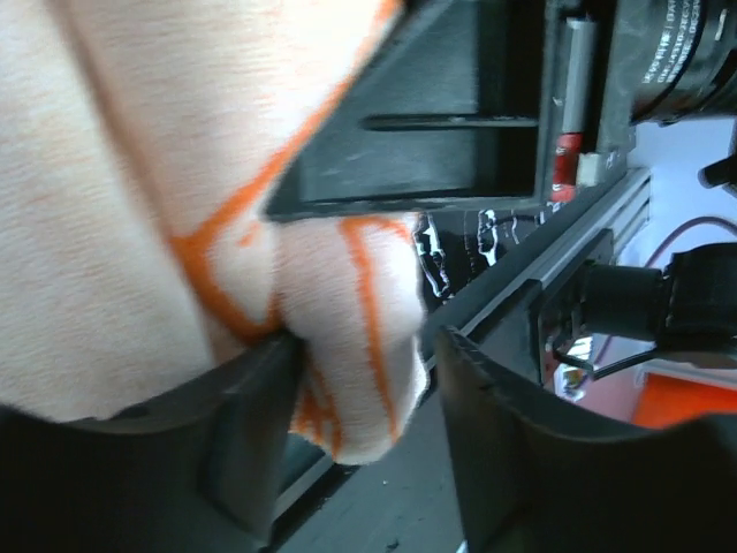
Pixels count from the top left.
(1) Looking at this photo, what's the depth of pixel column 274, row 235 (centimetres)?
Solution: 12.0
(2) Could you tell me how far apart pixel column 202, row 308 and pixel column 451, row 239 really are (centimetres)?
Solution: 16.4
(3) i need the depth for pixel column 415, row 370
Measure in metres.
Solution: 0.141
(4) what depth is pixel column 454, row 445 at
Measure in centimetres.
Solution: 12.3
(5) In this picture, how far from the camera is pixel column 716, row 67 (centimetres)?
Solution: 14.5
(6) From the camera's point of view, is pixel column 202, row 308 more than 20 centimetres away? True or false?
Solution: False
